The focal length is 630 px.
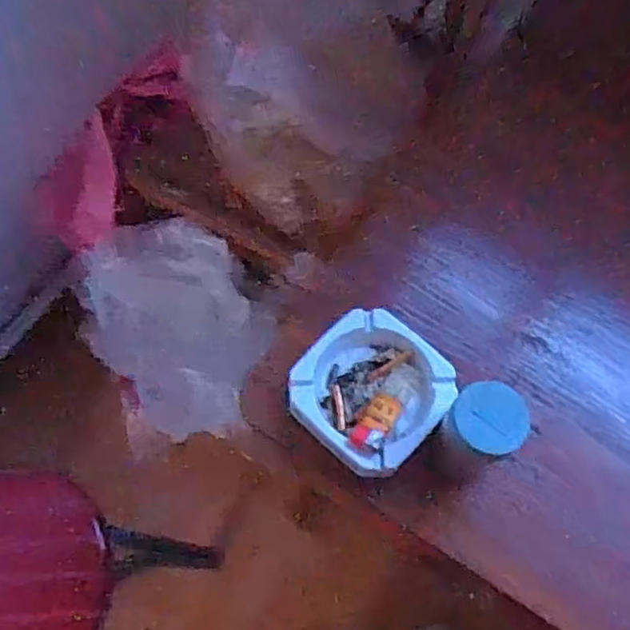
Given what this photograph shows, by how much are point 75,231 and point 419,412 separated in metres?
0.682

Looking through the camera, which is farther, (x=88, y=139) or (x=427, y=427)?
(x=88, y=139)

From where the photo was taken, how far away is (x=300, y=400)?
460 mm

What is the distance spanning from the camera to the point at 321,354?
0.484 meters

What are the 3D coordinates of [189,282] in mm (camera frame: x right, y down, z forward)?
(-195, -50, 987)

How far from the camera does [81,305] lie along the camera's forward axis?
0.970m

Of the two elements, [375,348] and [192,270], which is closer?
[375,348]

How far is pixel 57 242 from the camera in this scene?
3.077 feet

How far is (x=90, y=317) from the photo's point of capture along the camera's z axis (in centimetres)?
97.3

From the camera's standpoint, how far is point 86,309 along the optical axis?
97.3 centimetres

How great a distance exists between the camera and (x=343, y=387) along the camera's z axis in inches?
19.10

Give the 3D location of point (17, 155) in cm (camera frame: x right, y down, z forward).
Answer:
(-41.6, -22.3, 88.4)

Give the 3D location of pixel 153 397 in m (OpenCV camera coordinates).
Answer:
(-0.248, 0.127, 0.971)

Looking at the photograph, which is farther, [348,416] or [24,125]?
[24,125]

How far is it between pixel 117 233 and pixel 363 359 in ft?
2.051

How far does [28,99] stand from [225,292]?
386 mm

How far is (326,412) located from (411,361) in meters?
0.076

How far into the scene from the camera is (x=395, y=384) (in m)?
0.483

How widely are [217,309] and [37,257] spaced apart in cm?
27.1

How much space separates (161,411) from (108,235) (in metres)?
0.286

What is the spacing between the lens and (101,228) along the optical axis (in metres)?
0.983
